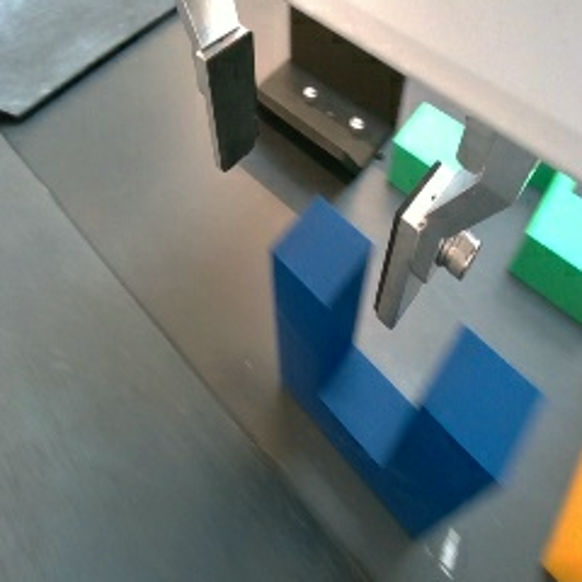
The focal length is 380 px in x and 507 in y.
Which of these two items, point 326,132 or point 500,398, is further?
point 326,132

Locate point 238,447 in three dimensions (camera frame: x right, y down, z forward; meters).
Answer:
(-0.028, 0.063, 0.201)

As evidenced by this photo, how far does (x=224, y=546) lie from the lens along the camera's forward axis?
0.508 ft

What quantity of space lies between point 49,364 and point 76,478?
0.172ft

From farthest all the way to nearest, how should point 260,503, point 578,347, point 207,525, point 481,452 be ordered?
1. point 578,347
2. point 260,503
3. point 207,525
4. point 481,452

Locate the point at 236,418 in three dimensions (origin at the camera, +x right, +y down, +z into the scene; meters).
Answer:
(-0.033, 0.057, 0.226)

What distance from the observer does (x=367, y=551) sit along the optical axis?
0.194m

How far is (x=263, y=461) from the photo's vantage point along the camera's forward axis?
0.204 meters

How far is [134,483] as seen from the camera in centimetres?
15.5

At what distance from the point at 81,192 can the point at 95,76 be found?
122mm

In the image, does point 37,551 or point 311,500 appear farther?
point 311,500

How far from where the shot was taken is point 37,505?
0.428 ft

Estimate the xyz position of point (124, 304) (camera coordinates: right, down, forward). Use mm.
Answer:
(-107, 6, 242)

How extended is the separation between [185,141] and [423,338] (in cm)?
23.0

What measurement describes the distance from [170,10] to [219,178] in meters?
0.206

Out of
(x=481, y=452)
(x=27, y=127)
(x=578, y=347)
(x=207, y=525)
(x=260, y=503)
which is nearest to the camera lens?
(x=481, y=452)

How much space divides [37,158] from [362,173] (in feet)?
0.918

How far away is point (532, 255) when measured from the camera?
0.246 meters

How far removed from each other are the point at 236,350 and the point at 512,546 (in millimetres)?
173

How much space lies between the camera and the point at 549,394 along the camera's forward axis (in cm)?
22.7

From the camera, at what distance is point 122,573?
12.9 centimetres

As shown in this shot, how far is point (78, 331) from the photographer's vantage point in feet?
0.662

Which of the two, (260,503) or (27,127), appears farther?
(27,127)
